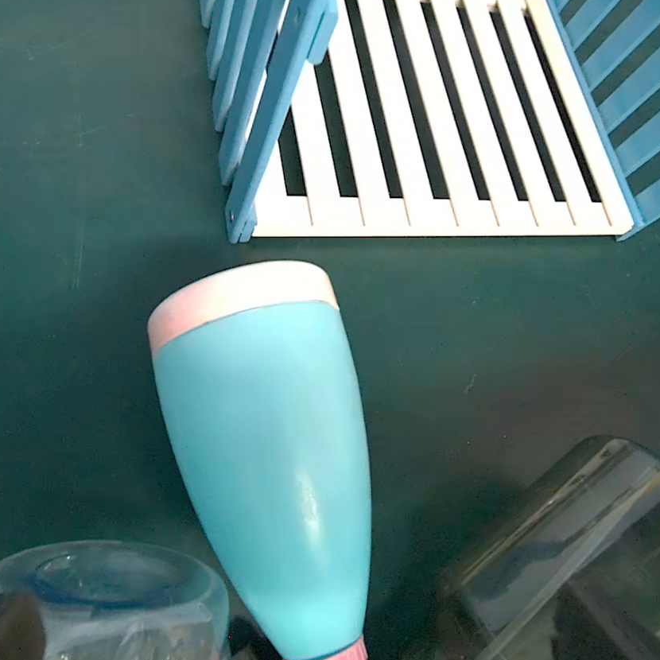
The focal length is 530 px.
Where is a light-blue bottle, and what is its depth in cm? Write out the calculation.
Location: (247, 336)
Edges: (201, 522), (369, 482)
Span in pixels = √((369 - 201)² + (522 - 482)²) = 173 px
Physical span ≈ 6.3 cm
Depth = focal length · physical span / span in pixels = 530 · 6.3 / 173 = 19.3 cm
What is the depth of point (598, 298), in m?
0.35
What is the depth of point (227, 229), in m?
0.29
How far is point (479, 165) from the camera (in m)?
0.36
